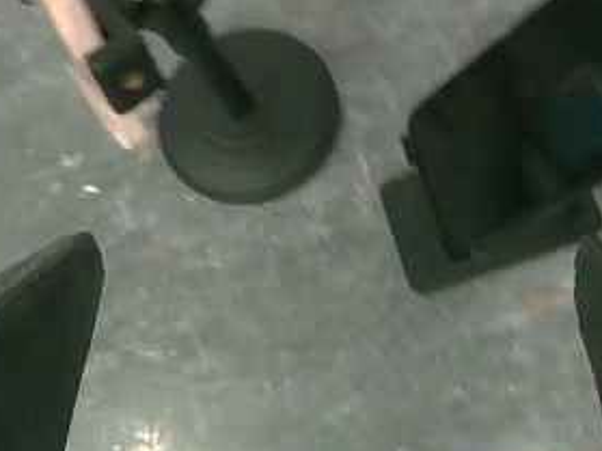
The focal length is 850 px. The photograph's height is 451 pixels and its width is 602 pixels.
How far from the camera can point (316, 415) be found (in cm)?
47.5

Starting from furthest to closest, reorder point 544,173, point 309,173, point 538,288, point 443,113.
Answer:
point 309,173, point 538,288, point 443,113, point 544,173

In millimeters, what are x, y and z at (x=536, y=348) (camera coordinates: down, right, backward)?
(66, 129, -462)

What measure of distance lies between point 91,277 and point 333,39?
396mm

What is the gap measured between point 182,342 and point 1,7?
0.263 meters

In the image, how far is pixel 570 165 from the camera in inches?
12.86

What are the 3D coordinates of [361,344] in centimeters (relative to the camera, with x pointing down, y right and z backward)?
(6.5, 3.4, -48.0)

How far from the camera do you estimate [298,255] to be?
496 mm

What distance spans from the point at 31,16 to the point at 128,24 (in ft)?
0.895

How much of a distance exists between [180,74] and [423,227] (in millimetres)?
176

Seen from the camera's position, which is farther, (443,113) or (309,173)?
(309,173)

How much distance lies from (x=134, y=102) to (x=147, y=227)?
0.591ft

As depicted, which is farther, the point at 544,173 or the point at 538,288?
the point at 538,288

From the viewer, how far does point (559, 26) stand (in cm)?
31.5

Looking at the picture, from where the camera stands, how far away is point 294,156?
495mm

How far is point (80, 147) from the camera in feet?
1.757

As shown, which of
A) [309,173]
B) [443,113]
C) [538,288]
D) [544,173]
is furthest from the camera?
[309,173]

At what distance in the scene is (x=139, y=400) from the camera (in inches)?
19.46

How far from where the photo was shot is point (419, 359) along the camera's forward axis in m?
0.472

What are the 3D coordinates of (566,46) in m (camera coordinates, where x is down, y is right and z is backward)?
(-0.069, 0.102, -0.314)

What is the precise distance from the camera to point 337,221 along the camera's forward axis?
0.497 meters

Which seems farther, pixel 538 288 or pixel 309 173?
pixel 309 173

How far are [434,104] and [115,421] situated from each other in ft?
0.840
